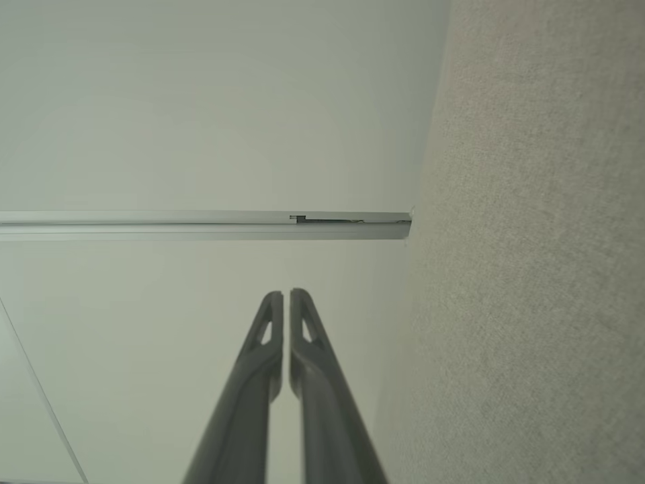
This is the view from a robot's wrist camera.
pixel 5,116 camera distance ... 59.1 centimeters
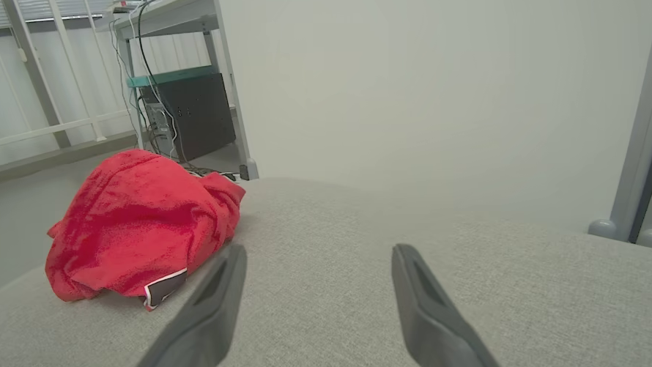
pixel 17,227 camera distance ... 175.0 centimeters
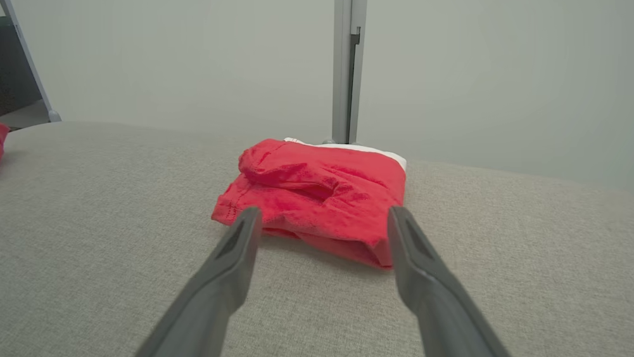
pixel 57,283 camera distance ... 22.6 centimeters
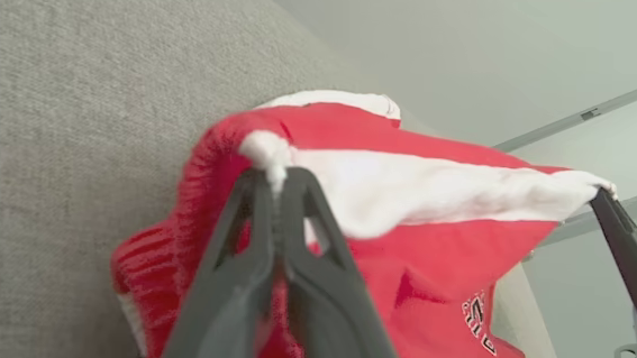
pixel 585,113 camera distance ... 124.8 centimeters
